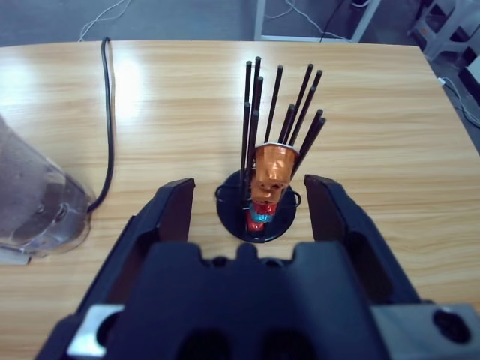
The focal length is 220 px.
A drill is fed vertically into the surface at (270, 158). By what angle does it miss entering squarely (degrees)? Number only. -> 26
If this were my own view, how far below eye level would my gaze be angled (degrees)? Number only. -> 63
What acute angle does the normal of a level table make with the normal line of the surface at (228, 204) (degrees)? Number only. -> 5
